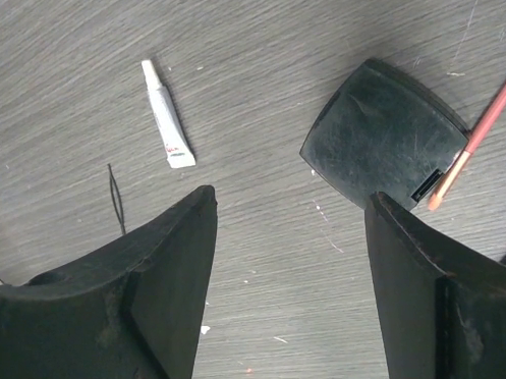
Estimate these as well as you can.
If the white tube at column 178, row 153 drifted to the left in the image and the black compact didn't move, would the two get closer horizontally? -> no
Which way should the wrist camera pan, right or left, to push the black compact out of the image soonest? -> left
